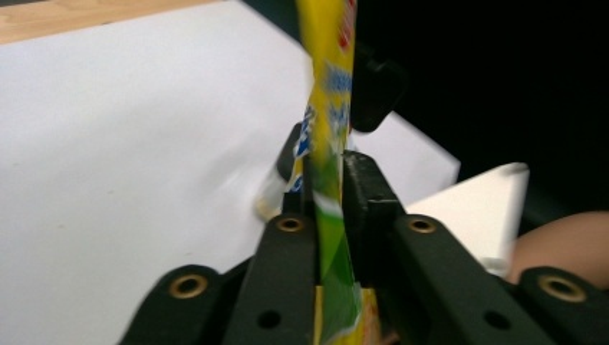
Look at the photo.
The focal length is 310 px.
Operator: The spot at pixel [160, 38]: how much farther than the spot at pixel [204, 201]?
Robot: 4.6 inches
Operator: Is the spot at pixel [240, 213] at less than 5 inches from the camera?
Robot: nope
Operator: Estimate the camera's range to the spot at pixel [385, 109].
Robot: 11.6 inches
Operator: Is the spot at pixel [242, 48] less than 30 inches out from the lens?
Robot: yep
